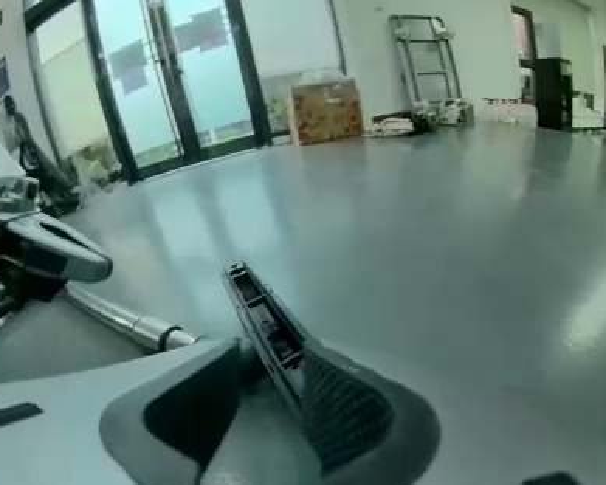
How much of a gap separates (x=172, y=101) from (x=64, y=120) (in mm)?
1462

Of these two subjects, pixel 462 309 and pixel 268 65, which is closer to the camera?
pixel 462 309

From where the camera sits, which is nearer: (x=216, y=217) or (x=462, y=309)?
(x=462, y=309)

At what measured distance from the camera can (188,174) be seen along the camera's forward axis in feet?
5.737

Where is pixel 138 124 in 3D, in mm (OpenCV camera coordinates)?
(-1727, -1251, 1949)

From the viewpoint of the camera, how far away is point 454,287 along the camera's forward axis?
29.4 cm

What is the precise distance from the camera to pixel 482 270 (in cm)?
30.7

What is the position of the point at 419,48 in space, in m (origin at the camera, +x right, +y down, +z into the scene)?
(1.176, -1.811, 1.748)

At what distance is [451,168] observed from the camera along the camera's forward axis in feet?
2.441

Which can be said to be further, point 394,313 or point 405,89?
point 405,89

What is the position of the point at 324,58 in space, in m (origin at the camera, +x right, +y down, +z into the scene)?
(0.275, -1.887, 2.025)

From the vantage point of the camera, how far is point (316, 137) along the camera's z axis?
6.369ft

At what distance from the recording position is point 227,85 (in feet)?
6.482

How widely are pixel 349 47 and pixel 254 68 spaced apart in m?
0.946

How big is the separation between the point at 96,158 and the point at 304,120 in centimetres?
242.7

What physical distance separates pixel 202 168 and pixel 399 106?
2007 millimetres

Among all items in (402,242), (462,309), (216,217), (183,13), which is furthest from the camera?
(183,13)

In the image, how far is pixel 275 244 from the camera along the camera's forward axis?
1.565ft

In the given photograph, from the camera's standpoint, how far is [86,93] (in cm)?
162.7

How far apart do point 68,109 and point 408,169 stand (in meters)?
3.376

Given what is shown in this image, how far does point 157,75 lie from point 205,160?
3.445ft

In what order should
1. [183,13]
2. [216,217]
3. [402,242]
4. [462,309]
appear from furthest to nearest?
[183,13]
[216,217]
[402,242]
[462,309]

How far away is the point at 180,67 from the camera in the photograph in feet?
5.831
